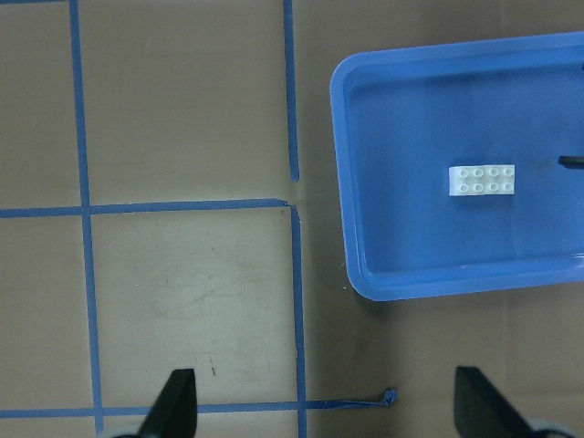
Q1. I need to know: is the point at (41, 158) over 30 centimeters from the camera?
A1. Yes.

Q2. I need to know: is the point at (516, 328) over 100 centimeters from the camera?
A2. No.

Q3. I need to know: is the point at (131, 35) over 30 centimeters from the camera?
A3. Yes.

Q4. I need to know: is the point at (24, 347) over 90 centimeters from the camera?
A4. No.

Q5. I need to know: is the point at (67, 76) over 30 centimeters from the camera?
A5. Yes.

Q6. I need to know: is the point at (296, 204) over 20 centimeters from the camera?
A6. Yes.

